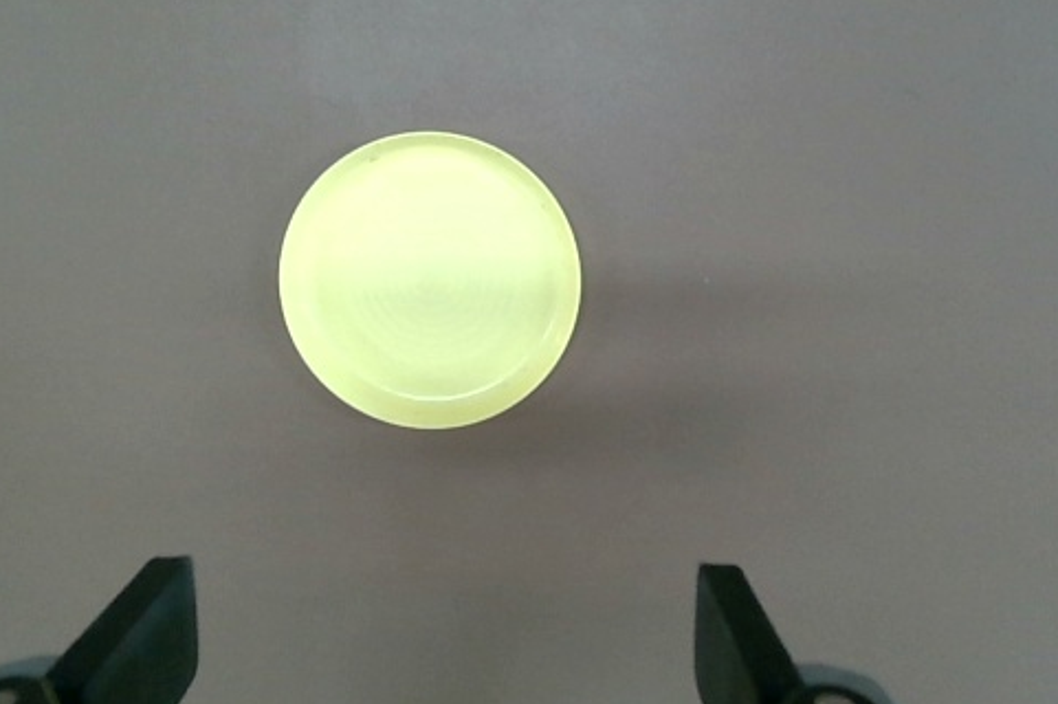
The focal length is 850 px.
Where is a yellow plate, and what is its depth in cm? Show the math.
Position in the image: (427, 262)
Endpoints: (280, 280), (579, 280)
Apparent size = 579 - 280 = 299 px
Real size ≈ 18.7 cm
Distance from the camera = focal length · real size / apparent size = 850 · 18.7 / 299 = 53.2 cm
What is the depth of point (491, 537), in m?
0.566
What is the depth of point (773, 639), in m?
0.123
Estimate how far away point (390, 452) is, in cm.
55.8
